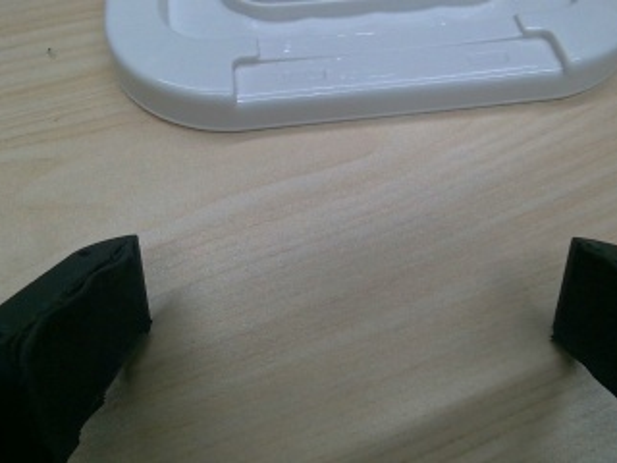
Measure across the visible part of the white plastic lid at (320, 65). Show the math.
Physical span ≈ 14.4 cm
Edge pixels: (118, 65), (616, 65)
Apparent span = 616 - 118 = 498 px
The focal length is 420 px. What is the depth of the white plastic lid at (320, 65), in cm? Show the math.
Depth = focal length · physical span / apparent span = 420 · 14.4 / 498 = 12.1 cm
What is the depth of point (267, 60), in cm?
11.8
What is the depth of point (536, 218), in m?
0.109
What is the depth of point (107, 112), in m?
0.124
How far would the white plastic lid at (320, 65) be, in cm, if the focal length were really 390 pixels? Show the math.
Depth = focal length · physical span / apparent span = 390 · 14.4 / 498 = 11.3 cm
